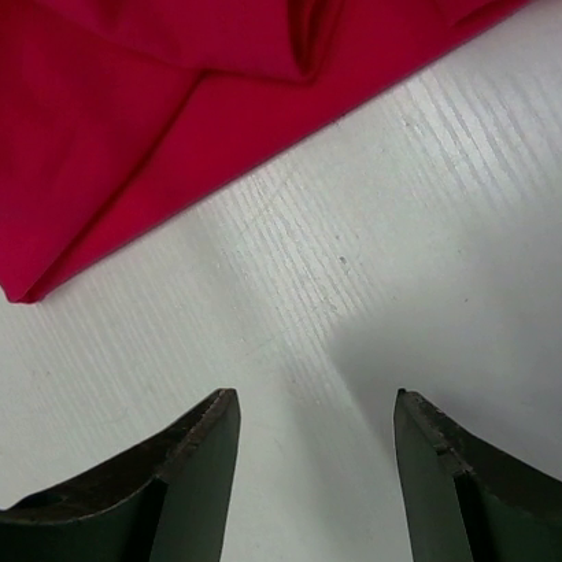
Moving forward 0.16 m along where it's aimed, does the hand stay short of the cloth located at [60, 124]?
No
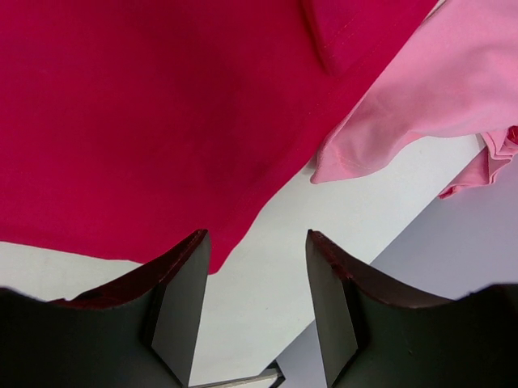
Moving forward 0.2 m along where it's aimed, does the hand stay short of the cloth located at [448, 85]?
No
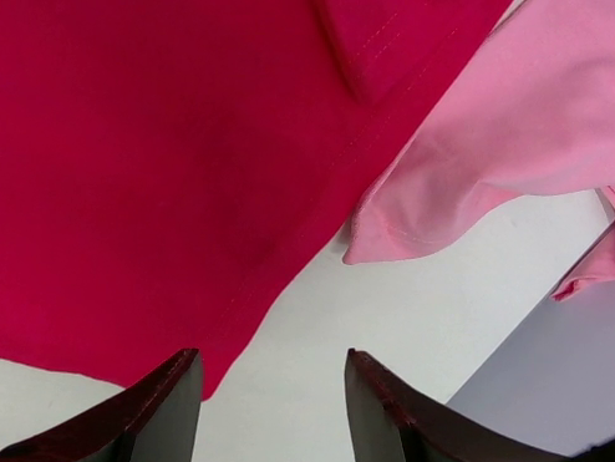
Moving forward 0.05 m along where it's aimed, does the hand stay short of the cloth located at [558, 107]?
Yes
